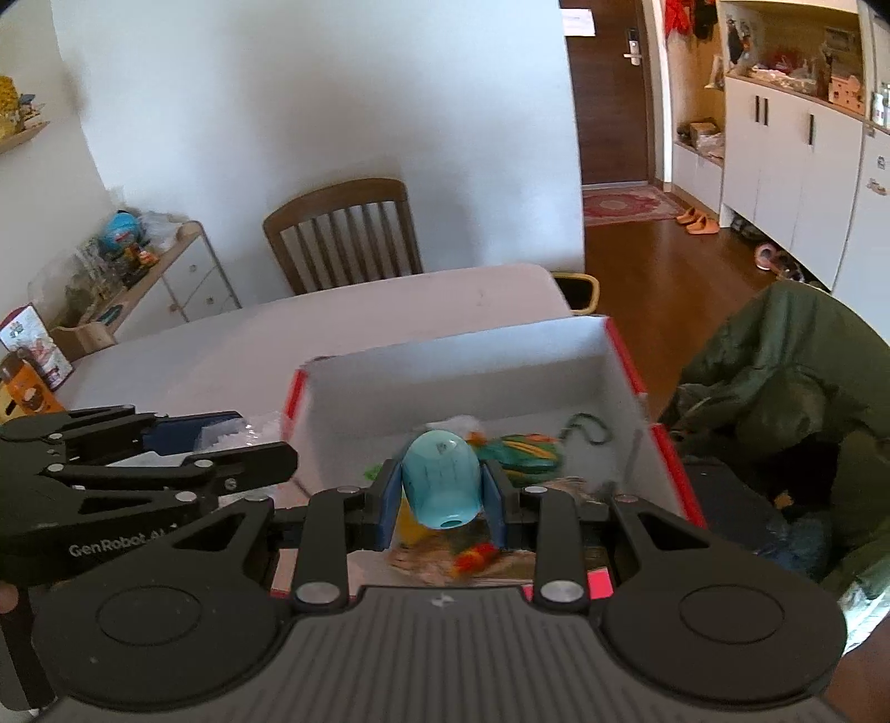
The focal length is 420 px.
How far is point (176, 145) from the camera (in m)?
1.018
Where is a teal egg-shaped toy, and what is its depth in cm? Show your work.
Position in the image: (440, 468)
Opposite edges: (440, 430), (442, 529)
Apparent size = sqrt((442 - 440)^2 + (529 - 430)^2) = 99 px
Physical size: about 3.5 cm
Depth = focal length * physical size / apparent size = 420 * 3.5 / 99 = 14.8 cm
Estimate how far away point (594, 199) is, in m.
2.499
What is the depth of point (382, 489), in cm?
11.1
